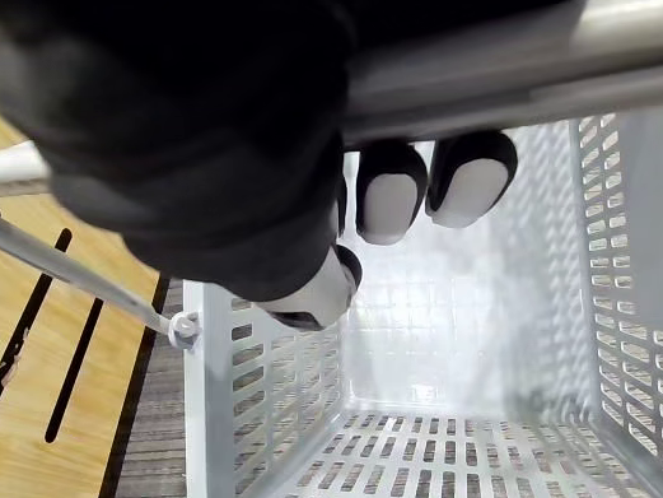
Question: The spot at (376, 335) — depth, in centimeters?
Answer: approx. 36.0 cm

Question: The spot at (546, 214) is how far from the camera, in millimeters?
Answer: approx. 325 mm

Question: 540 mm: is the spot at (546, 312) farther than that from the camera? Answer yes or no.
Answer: no

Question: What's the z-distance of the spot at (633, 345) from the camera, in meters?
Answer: approx. 0.261 m

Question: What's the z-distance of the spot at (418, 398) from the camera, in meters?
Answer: approx. 0.346 m

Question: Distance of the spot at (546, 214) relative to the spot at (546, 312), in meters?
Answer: approx. 0.081 m

